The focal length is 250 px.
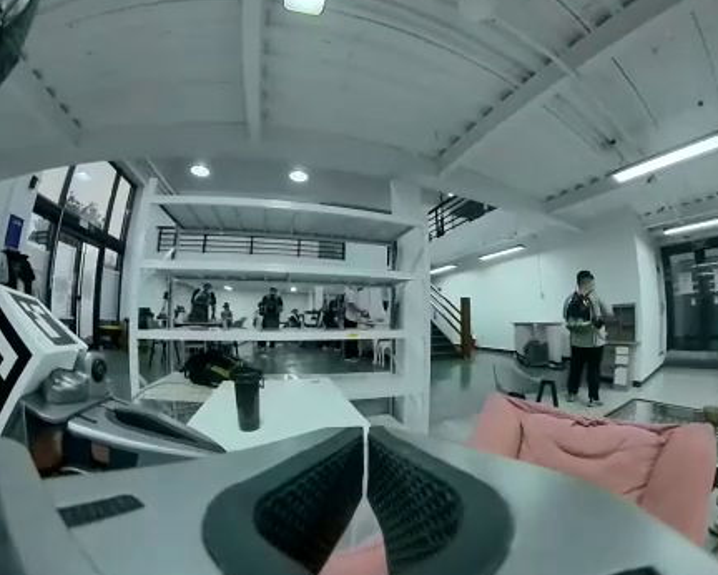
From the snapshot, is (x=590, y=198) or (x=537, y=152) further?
(x=590, y=198)

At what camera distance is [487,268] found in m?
5.521

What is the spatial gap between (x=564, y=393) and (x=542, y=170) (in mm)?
2969

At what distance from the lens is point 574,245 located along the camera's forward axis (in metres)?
3.707

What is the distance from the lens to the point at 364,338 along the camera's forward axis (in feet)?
5.523

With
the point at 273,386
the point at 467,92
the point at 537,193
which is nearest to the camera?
the point at 273,386

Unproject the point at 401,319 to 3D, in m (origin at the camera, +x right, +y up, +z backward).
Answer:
(0.396, -0.302, -2.317)

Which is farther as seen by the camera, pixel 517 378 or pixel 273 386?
pixel 517 378

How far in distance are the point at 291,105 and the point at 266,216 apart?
1.083 m

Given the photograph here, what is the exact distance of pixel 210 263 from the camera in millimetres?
1436

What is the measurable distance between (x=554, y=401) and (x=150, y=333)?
2.847 m

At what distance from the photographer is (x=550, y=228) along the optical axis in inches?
163.38

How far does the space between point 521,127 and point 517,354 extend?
155.84 inches

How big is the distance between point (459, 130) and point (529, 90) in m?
0.804

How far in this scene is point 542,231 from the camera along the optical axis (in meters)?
4.316

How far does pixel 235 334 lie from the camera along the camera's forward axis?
1.453 m

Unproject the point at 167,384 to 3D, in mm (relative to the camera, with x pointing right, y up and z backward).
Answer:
(-1287, -626, -1385)

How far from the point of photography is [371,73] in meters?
1.624

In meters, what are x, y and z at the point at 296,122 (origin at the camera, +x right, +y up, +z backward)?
(-0.596, 1.576, -2.160)

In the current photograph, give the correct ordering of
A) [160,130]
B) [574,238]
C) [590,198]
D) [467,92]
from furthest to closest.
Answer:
[574,238] → [590,198] → [160,130] → [467,92]

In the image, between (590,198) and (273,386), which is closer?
(273,386)

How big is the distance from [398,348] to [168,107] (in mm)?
3096

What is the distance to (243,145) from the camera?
2161mm
